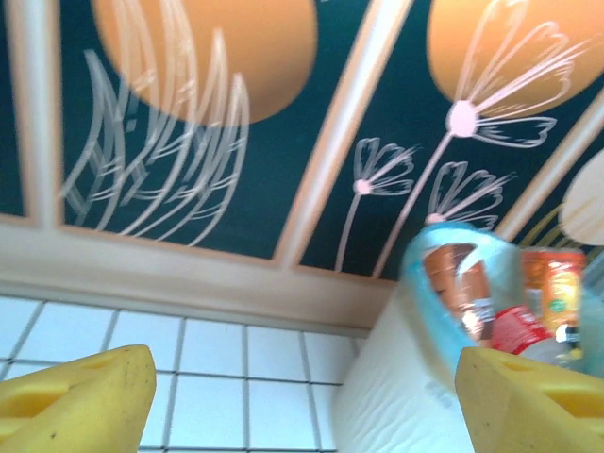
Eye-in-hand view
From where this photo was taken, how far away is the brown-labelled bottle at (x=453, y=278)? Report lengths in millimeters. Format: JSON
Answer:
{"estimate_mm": 350}
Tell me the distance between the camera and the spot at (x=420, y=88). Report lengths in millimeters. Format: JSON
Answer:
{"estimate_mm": 468}
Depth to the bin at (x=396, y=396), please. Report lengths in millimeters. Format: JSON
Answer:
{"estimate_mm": 393}
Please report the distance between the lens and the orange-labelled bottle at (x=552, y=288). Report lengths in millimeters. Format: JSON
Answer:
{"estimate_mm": 426}
